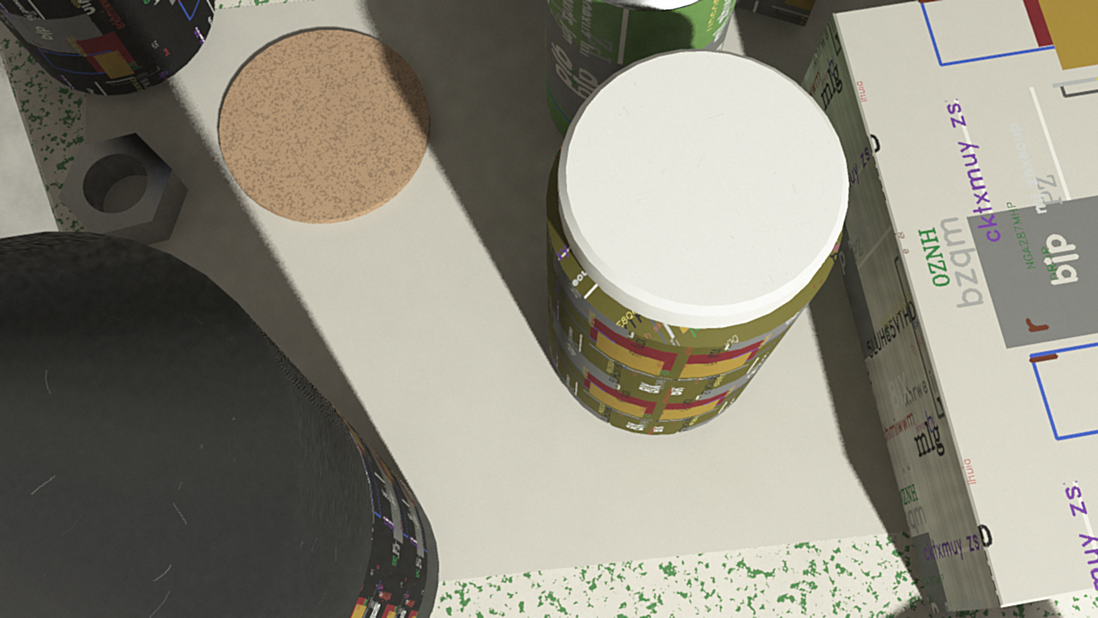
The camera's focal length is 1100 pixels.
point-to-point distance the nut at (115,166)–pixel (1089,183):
362 mm
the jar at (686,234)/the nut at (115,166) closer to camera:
the jar
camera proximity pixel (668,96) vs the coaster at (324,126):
pixel (668,96)
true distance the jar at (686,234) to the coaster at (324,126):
221 mm
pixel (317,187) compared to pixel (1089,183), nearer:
pixel (1089,183)
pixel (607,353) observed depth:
323 mm
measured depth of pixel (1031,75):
387 mm
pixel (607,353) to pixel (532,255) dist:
122 mm
